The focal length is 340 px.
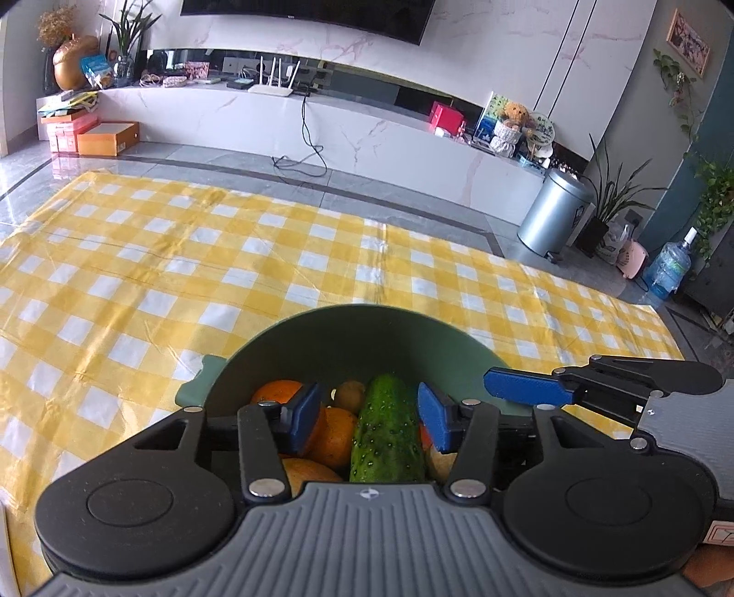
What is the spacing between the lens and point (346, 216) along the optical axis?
1.461 feet

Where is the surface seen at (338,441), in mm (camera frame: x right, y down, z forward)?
(-17, 78, 188)

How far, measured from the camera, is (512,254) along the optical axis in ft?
4.706

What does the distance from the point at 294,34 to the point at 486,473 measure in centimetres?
185.5

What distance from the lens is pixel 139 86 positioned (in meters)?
1.181

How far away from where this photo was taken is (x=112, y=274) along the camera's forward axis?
0.880 ft

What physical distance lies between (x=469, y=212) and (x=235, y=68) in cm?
144.2

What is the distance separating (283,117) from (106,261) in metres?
1.348

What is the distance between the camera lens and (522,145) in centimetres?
155.3

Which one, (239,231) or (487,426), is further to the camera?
(239,231)

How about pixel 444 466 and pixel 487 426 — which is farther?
pixel 444 466

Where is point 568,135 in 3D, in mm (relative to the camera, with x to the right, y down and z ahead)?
(1142, -976, 1536)

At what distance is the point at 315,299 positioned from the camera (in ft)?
1.059

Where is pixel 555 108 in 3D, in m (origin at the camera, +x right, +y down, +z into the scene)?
(1.024, -1.086, 1.438)

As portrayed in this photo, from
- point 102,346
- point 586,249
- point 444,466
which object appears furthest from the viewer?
point 586,249

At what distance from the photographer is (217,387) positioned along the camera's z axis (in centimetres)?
15.0

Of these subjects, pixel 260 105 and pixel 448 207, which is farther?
pixel 448 207

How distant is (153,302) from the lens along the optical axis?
264mm

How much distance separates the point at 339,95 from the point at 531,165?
1.060 m

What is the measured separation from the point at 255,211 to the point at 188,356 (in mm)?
226

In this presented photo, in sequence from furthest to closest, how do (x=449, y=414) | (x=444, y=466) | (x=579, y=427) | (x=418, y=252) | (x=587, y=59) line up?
1. (x=587, y=59)
2. (x=418, y=252)
3. (x=444, y=466)
4. (x=449, y=414)
5. (x=579, y=427)

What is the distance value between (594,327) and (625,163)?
6.436ft

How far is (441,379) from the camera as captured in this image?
23.5 centimetres
